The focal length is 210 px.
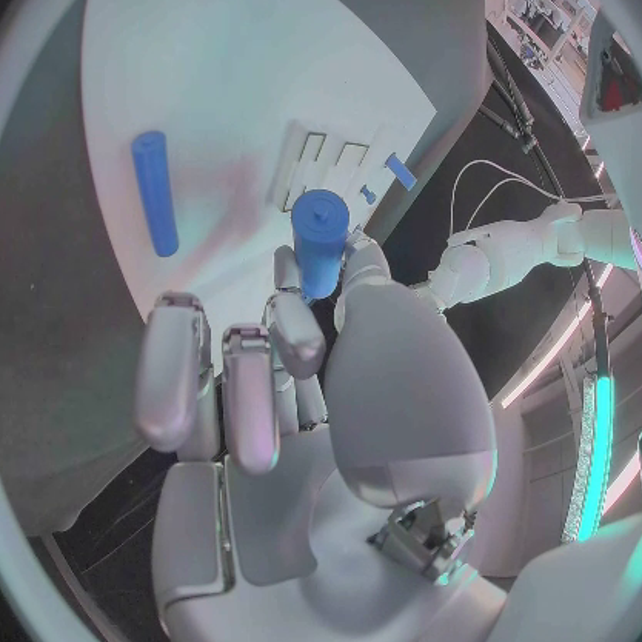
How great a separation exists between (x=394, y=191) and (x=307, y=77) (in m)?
0.365

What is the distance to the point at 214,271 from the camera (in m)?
0.157

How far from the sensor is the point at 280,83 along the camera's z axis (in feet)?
0.262

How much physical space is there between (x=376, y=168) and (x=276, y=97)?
0.610 ft

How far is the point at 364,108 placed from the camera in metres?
0.135

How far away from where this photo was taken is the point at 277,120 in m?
0.098

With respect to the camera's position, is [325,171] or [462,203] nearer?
[325,171]

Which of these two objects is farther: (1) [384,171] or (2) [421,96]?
(1) [384,171]

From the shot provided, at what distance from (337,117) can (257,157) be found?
0.069 meters

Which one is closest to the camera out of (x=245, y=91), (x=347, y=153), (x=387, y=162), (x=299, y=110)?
(x=245, y=91)

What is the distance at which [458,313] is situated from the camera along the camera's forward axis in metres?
0.878

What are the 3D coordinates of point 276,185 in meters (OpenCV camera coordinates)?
(-0.034, -0.080, 0.139)

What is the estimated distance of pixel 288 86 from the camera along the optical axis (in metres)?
0.084

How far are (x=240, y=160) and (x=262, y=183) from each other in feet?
0.090

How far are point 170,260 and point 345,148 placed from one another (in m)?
0.139

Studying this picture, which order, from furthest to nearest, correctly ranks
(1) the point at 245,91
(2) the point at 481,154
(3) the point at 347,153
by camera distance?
(2) the point at 481,154 → (3) the point at 347,153 → (1) the point at 245,91

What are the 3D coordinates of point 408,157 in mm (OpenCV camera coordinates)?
(150, -225, 294)

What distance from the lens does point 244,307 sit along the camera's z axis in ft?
0.802

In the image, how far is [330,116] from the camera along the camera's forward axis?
0.396 ft

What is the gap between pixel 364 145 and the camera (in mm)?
148

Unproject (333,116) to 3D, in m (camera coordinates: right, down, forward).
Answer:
(0.008, -0.120, 0.122)

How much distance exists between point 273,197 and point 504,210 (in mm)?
800

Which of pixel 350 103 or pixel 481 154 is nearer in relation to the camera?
pixel 350 103
